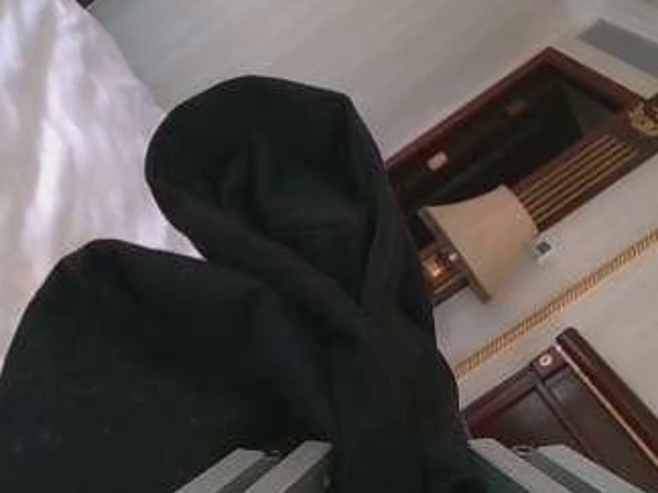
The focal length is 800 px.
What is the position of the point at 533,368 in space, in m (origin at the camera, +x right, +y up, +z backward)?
(0.678, -0.406, -2.657)

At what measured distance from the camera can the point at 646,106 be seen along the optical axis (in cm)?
334.1

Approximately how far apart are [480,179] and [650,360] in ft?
5.908

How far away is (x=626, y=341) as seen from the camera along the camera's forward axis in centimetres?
261.8

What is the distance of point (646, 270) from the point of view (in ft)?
9.118

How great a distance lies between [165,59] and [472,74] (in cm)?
153.4

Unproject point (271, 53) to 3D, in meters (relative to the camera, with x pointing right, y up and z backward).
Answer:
(-0.271, 0.902, -3.762)

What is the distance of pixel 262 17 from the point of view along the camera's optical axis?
366.7 centimetres

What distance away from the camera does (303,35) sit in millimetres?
3758

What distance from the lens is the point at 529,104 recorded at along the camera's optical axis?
4065 millimetres

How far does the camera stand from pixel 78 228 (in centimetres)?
78.1

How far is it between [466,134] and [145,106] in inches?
108.85

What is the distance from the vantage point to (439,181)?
415.0cm

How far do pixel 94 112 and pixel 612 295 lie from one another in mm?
2160

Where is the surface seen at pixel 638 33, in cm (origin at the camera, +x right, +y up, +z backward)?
(146.3, 100.8, -376.2)

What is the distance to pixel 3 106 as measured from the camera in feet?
2.620
